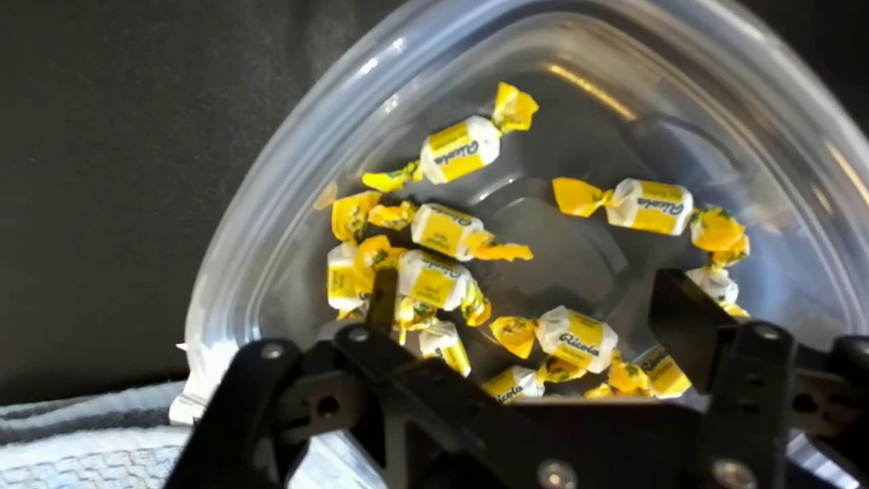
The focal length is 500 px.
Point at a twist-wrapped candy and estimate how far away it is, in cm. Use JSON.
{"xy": [463, 148], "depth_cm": 15.6}
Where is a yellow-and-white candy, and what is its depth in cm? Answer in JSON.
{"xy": [578, 338], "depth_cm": 17.1}
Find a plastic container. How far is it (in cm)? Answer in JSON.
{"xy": [683, 102], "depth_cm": 15.5}
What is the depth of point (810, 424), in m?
0.116
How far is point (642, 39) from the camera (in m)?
0.150
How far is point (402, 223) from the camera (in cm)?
17.1
